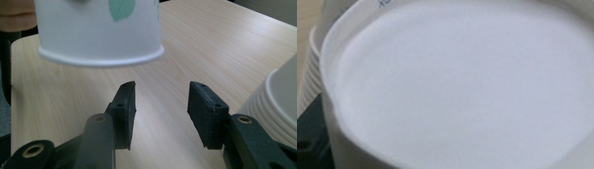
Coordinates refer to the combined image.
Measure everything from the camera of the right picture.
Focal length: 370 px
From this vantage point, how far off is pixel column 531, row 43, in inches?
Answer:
3.1 inches
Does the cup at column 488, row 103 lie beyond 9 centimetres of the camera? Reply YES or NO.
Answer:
NO
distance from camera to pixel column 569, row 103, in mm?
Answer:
69 millimetres
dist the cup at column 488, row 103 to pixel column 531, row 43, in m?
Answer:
0.019 metres
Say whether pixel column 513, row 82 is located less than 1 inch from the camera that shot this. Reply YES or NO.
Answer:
NO
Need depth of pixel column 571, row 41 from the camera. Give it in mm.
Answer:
80 millimetres
